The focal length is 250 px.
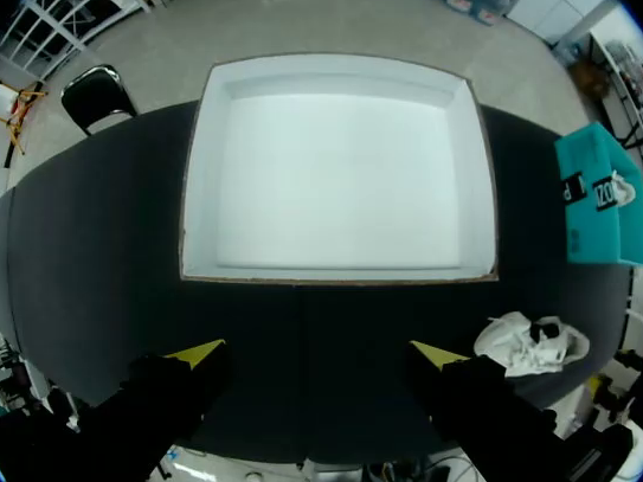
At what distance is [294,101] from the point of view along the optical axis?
0.357m

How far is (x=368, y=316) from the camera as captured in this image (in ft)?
1.134

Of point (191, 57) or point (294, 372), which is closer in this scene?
point (294, 372)

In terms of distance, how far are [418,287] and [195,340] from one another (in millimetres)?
358

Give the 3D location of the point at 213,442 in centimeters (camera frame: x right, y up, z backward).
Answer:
(-21.0, -38.7, -33.2)

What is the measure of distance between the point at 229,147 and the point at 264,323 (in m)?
0.275

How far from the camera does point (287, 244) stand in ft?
1.139

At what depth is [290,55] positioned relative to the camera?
10.23 inches

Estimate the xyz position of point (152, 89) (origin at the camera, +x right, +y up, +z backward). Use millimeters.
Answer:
(-471, 434, -485)

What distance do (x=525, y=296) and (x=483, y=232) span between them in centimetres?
21.6

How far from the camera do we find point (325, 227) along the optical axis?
0.349m

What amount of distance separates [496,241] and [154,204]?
0.512 m

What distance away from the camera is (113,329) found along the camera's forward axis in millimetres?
342

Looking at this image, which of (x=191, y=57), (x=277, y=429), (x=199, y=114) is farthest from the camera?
(x=191, y=57)

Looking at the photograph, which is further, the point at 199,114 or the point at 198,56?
the point at 198,56

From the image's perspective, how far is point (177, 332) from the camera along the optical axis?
1.125 ft

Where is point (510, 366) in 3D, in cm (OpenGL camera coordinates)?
(30.7, -19.7, -27.8)

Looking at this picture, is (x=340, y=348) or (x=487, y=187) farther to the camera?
(x=340, y=348)

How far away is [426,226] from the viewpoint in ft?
1.149

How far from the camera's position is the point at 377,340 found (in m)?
0.344

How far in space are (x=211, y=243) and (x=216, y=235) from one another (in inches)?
0.88

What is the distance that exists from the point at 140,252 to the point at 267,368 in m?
0.290

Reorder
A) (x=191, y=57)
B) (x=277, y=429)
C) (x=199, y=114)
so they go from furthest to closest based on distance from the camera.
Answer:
(x=191, y=57) > (x=277, y=429) > (x=199, y=114)
